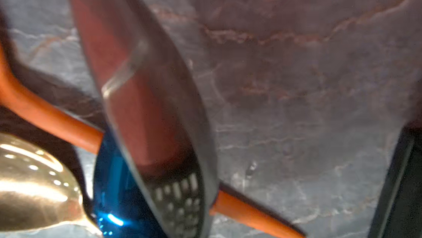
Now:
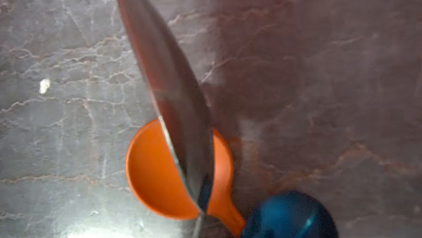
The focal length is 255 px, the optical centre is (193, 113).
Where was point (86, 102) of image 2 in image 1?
out of view
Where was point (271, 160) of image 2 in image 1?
[4, 26]
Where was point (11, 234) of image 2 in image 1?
out of view
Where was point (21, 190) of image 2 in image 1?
out of view
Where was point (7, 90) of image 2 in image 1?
out of view
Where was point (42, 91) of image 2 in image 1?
out of view
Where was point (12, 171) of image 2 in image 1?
out of view
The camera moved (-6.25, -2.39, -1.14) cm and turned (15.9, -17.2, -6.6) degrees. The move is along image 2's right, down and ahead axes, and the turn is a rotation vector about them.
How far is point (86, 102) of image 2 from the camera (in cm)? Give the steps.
Match in image 1: out of view, so can't triangulate
Depth by eye ≈ 12.3 cm
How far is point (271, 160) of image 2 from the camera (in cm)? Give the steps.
Match in image 1: (4, 26)
Lens distortion: small, but non-square pixels can throw off triangulation
Depth by eye ≈ 10.7 cm
